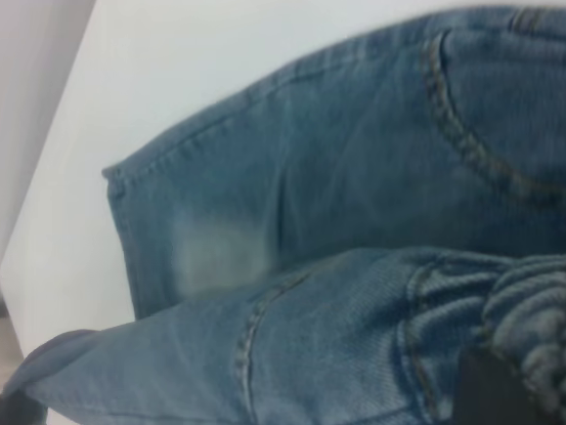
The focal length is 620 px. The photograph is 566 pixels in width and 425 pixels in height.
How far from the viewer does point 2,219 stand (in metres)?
0.84

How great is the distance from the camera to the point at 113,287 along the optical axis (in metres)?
0.59

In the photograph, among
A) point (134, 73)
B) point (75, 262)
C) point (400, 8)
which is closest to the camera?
point (400, 8)

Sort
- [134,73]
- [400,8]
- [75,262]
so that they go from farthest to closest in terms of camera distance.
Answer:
1. [75,262]
2. [134,73]
3. [400,8]

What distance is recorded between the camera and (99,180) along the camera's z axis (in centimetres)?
56.5

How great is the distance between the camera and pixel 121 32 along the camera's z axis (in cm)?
47.3

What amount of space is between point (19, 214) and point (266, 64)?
1.826 ft

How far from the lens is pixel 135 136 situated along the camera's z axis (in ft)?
1.61

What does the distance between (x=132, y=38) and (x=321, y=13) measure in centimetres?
20.2

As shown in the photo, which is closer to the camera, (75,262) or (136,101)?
(136,101)

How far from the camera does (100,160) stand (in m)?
0.55

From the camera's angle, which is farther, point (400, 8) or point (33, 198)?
point (33, 198)

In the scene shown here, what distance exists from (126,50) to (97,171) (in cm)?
13.3

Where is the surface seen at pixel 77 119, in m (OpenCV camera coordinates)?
(-0.190, -0.086, 0.577)

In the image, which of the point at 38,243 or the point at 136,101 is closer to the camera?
the point at 136,101

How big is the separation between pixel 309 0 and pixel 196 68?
0.11 meters

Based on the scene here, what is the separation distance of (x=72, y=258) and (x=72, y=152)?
0.12 metres

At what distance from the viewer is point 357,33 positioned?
0.964 feet

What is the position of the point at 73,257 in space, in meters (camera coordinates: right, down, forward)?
(-0.223, 0.048, 0.662)

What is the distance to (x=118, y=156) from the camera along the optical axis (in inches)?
20.55

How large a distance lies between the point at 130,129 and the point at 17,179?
1.131ft

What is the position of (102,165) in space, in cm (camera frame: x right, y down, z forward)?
(-15.9, -4.2, 55.1)

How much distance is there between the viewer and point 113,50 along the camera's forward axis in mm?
489
